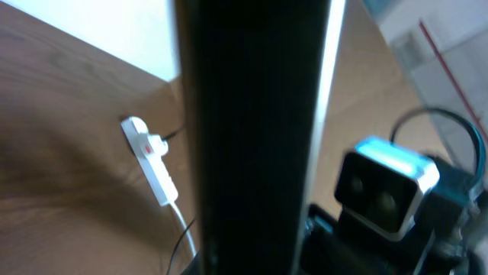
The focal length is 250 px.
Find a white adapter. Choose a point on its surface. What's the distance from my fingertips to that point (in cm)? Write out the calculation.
Where the fingertips would meet: pixel (243, 225), depth ≈ 9.5 cm
White adapter: pixel (149, 147), depth ≈ 52.3 cm
Forward = object depth − fingertip depth = 52.3 − 9.5 = 42.8 cm
Right of the fingertips ≈ -20.3 cm
Down from the fingertips ≈ -1.2 cm
Total distance = √(forward² + right² + down²) = √(42.8² + (-20.3)² + (-1.2)²) = 47.4 cm
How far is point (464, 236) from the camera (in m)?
0.157
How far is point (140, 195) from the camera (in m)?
0.497
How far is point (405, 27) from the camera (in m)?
2.792
